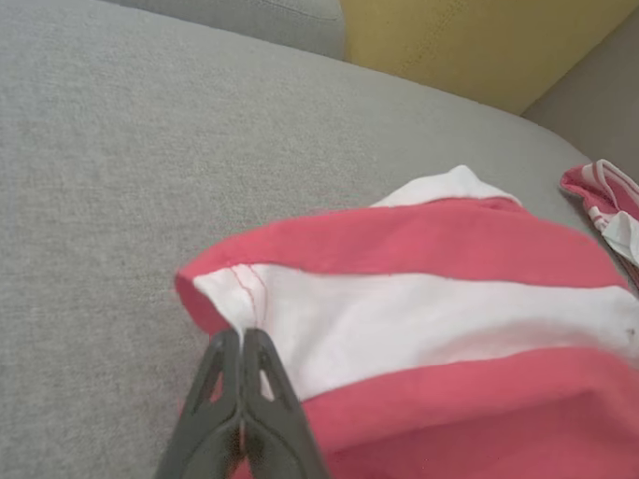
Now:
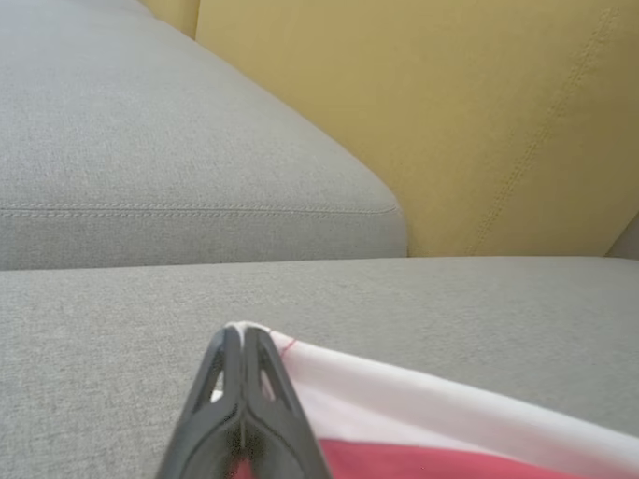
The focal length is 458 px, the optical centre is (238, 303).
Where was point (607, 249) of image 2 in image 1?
[524, 108]
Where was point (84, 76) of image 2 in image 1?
out of view
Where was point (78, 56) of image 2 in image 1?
out of view
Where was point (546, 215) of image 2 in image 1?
[470, 57]
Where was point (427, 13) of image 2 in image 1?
out of view
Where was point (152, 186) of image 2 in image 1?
out of view
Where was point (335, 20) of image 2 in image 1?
out of view
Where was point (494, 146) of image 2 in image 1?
out of view
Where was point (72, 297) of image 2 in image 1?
out of view
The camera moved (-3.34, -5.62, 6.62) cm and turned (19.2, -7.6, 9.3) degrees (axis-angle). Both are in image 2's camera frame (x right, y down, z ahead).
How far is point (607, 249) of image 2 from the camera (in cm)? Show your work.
Same point in image 1: (524, 108)
Lens distortion: too large to triangulate
Depth ≈ 62.8 cm
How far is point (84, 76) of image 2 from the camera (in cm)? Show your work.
Same point in image 1: out of view, so can't triangulate
Depth ≈ 55.4 cm
